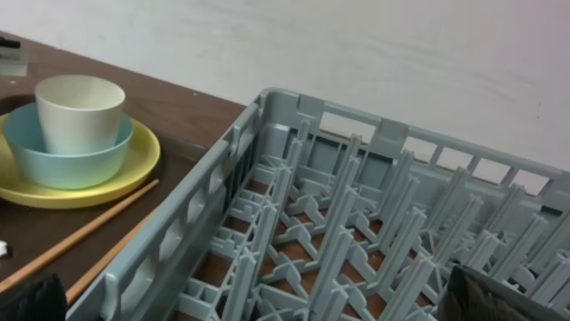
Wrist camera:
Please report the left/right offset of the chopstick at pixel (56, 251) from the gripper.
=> Lining my fingers up with the chopstick at pixel (56, 251) takes a sideways move of 14.9 centimetres left.
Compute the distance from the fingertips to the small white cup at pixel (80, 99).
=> The Euclidean distance from the gripper fingertips to the small white cup at pixel (80, 99) is 33.1 centimetres.
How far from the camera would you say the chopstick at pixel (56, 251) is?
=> The z-distance from the camera to the chopstick at pixel (56, 251) is 29.8 centimetres.
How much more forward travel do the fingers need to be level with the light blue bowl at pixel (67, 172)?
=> Along the tool axis, the light blue bowl at pixel (67, 172) sits beyond the tool tip by 23.7 centimetres.
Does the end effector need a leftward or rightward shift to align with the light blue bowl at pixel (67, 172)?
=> The side of the gripper that the light blue bowl at pixel (67, 172) is on is the left.
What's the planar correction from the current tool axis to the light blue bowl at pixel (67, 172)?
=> To line the gripper up with the light blue bowl at pixel (67, 172) in its own frame, it should move 16.4 centimetres left and 8.2 centimetres down.
